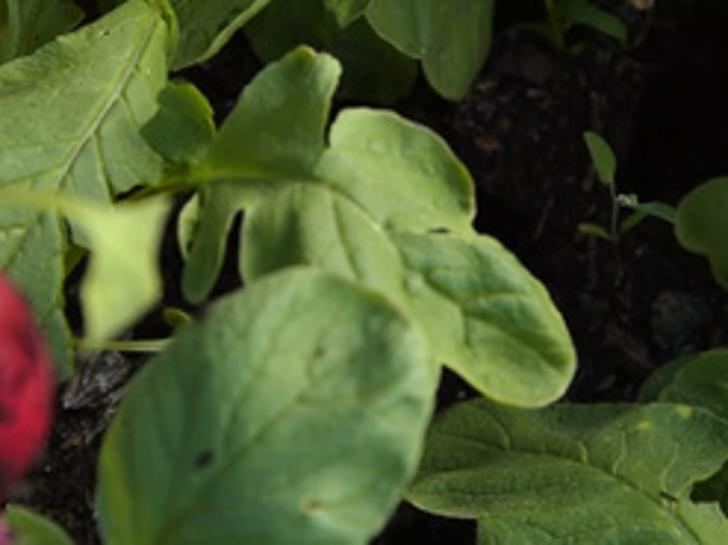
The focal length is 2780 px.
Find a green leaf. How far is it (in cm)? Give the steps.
Position in the image: (372, 228)
Edge pixels: (225, 122), (573, 369)
Size in pixels = sqrt((573 - 225)^2 + (369 - 122)^2) = 427 px
Physical size: about 6.7 cm
Depth = focal length * physical size / size in pixels = 2780 * 6.7 / 427 = 43.6 cm
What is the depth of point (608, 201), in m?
0.611
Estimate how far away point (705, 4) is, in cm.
64.6
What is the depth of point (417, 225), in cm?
43.3
